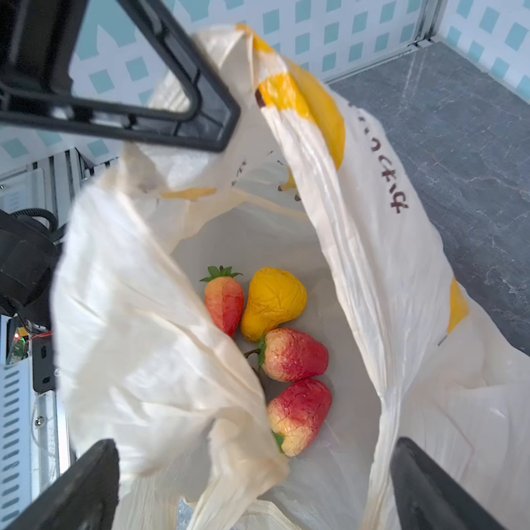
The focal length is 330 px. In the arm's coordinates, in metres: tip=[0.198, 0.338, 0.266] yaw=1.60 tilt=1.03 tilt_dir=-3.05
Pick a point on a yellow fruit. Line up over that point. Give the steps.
Yellow fruit: at (272, 301)
Spot straight below the gripper: (279, 485)
Error right in the picture ≈ 0.002 m
Error up in the picture ≈ 0.154 m
Picture right, in the arm's axes = (cos(yaw), sin(yaw)) = (cos(1.60), sin(1.60)) = (-0.029, 1.000)
Picture up, in the arm's axes = (-sin(yaw), cos(yaw)) = (-1.000, -0.029)
Move = error right × picture right + error up × picture up = 0.002 × (-0.029, 1.000) + 0.154 × (-1.000, -0.029) = (-0.154, -0.002) m
Goal = tip + move = (0.198, 0.338) + (-0.154, -0.002) = (0.044, 0.336) m
Distance to move = √((-0.154)² + (-0.002)²) = 0.154 m
Lined up already (within 0.02 m)? 0.154 ≥ 0.02, so no
